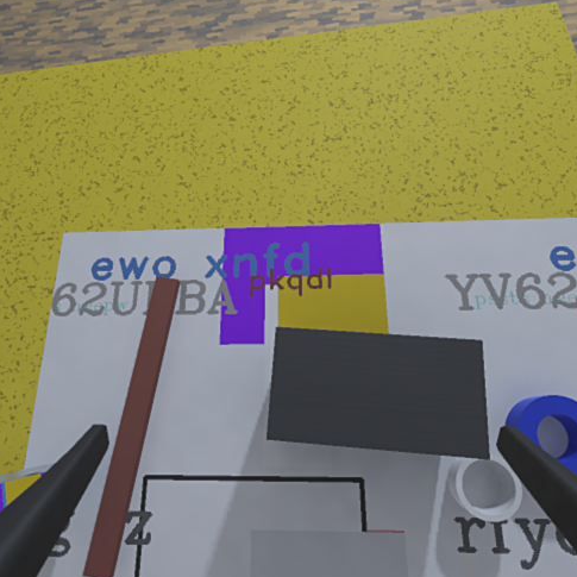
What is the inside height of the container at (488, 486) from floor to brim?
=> 0.7 inches
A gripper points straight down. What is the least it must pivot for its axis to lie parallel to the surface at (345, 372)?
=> 90 degrees
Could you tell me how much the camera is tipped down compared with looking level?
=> 71 degrees
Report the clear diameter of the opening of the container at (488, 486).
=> 1.4 inches
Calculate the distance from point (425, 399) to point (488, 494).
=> 4.5 inches
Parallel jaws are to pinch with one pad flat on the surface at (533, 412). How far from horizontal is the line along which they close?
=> 89 degrees
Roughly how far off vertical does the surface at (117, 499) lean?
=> 90 degrees
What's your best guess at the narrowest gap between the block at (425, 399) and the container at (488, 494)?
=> 0.4 inches
